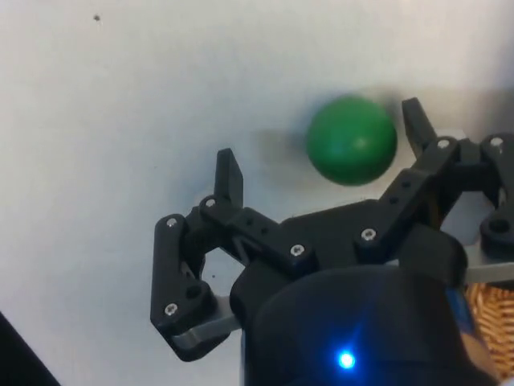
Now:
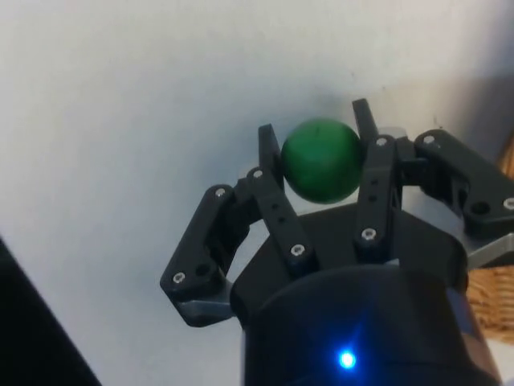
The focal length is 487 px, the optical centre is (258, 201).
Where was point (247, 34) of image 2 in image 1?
[228, 67]
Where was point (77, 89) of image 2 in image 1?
[43, 127]
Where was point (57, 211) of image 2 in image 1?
[30, 250]
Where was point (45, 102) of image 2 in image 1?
[9, 141]
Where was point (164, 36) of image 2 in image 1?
[136, 71]
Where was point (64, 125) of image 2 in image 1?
[32, 164]
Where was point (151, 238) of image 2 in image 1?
[133, 276]
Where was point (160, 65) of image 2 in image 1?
[133, 101]
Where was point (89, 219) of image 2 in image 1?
[65, 259]
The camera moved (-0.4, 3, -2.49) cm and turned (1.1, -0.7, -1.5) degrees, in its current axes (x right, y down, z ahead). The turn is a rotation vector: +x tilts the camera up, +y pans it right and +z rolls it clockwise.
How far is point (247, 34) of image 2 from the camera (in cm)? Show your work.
Same point in image 1: (228, 67)
Lens distortion: small
Without the rotation = (228, 67) rotated by (-1.1, 0.7, 1.5) degrees = (237, 76)
Disparity in y = 76 - 34 = 42 px
Pixels from centre = 76 - 201 = -125 px
Depth = (focal length * move down - pixels from centre * move ahead) / disparity = (487 * 3 - (-125) * (-2.49)) / 42 = (1461 - 311.25) / 42 = 1149.75 / 42 = 27.4 cm
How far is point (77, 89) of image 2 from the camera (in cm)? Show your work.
Same point in image 1: (43, 127)
Lens distortion: small
Without the rotation = (43, 127) rotated by (-1.1, 0.7, 1.5) degrees = (53, 131)
Disparity in y = 131 - 89 = 42 px
Pixels from centre = 131 - 201 = -70 px
Depth = (focal length * move down - pixels from centre * move ahead) / disparity = (487 * 3 - (-70) * (-2.49)) / 42 = (1461 - 174.3) / 42 = 1286.7 / 42 = 30.6 cm
